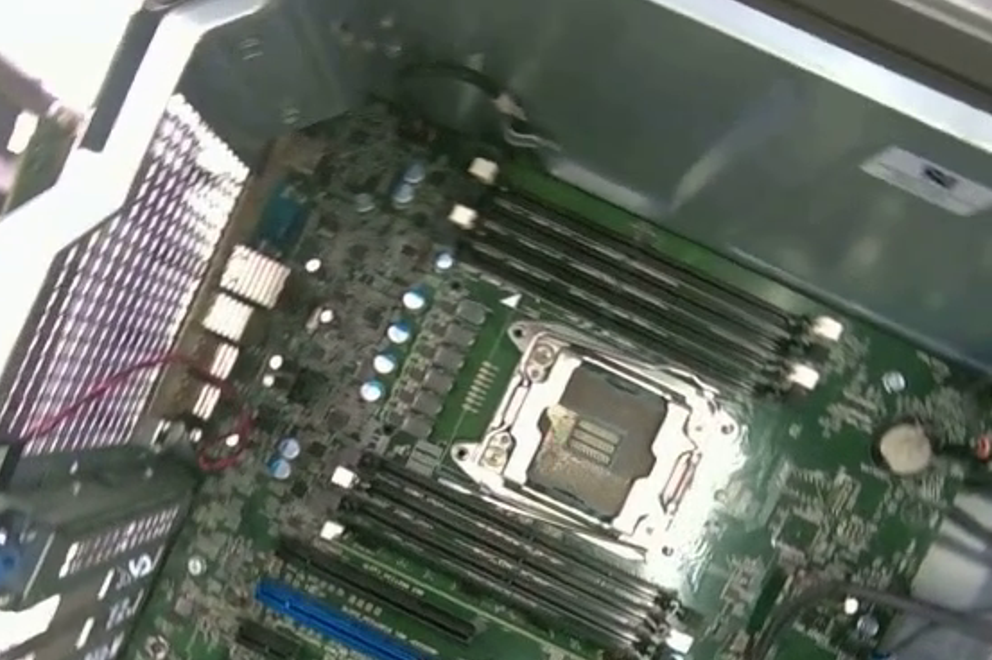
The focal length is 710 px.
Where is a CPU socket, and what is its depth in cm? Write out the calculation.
Pixel: (598, 438)
Opposite edges: (503, 396), (691, 484)
Size in pixels = √((691 - 503)² + (484 - 396)²) = 208 px
Real size ≈ 8.5 cm
Depth = focal length · real size / size in pixels = 710 · 8.5 / 208 = 29.0 cm
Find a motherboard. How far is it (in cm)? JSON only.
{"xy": [539, 438], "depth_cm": 28.9}
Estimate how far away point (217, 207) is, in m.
0.249
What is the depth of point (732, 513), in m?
0.292
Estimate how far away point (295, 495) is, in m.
0.302
